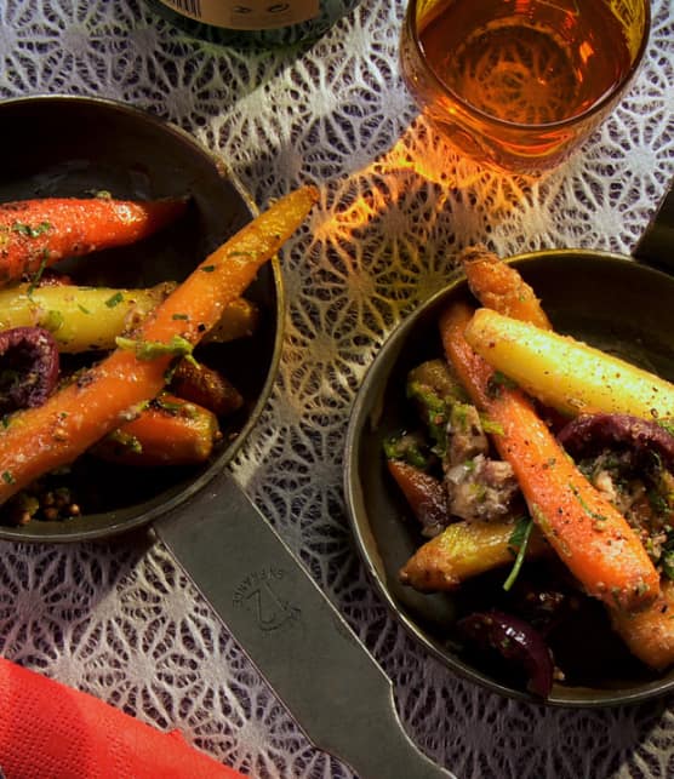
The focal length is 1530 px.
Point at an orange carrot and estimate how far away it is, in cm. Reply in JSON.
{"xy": [554, 483], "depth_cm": 40.2}
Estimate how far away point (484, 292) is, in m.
0.424
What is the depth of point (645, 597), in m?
0.394
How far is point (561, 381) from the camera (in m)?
0.409
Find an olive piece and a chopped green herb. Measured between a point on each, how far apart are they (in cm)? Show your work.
Olive piece: at (513, 645), depth: about 41.1 cm
Chopped green herb: at (156, 348), depth: about 40.4 cm
Offset across the image: about 12.4 cm
Depth offset = 41.1 - 40.4 = 0.7 cm
Straight-line distance = sqrt(offset across the image^2 + depth offset^2) = sqrt(12.4^2 + 0.7^2) = 12.4 cm
